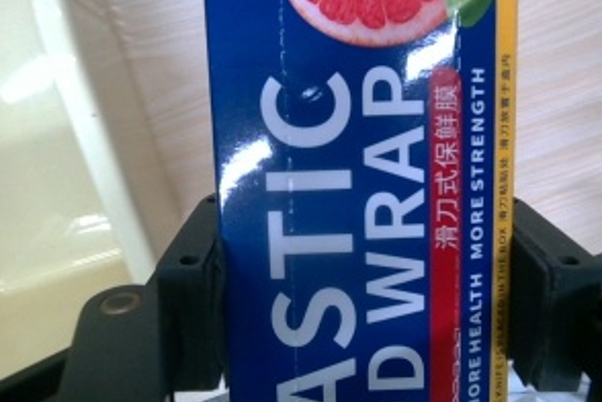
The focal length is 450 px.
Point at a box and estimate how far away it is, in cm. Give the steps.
Location: (363, 33)
Endpoints: (220, 192), (510, 192)
Size in pixels = 510 - 220 = 290 px
Real size ≈ 5.2 cm
Depth = focal length · real size / size in pixels = 450 · 5.2 / 290 = 8.1 cm
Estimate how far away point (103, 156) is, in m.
0.150
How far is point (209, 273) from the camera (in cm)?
7.5
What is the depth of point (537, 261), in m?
0.076
